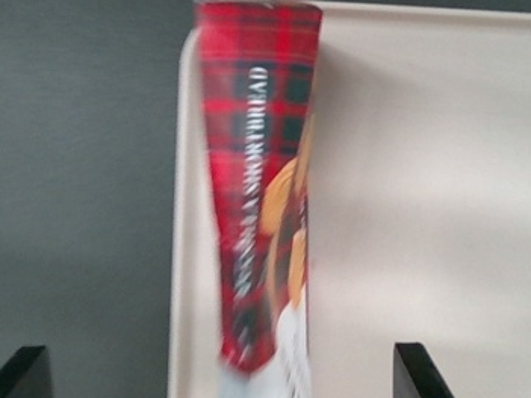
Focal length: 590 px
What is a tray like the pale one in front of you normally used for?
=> It is used for holding or carrying things.
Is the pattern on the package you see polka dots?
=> No, it's plaid.
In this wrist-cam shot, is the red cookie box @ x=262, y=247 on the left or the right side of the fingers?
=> right
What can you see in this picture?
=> I see a red plaid shortbread package at the left side of a pale tray on a dark surface, with the tips of my gripper at the bottom of the view.
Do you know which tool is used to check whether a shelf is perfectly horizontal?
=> A spirit level.
